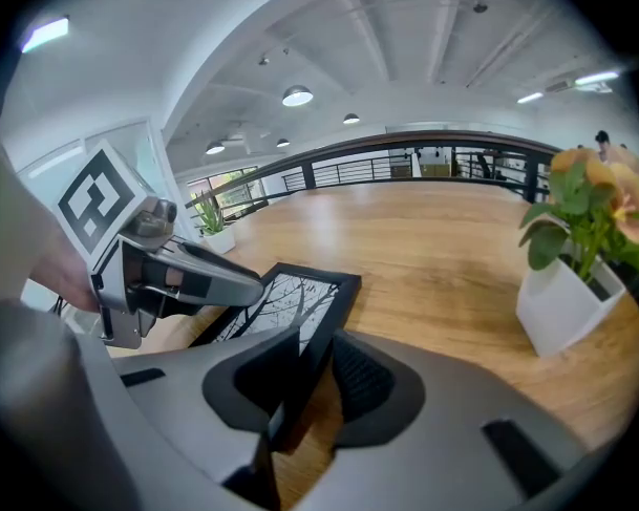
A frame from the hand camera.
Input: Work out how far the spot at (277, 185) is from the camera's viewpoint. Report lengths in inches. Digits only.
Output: 237.8
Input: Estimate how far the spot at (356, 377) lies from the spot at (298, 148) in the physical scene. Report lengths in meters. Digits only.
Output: 6.774
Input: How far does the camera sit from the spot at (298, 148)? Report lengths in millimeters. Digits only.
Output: 5355
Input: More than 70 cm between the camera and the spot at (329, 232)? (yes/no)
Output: no
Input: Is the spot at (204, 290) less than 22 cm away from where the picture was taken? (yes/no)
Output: yes
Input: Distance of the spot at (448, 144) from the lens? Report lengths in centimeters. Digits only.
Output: 50.7
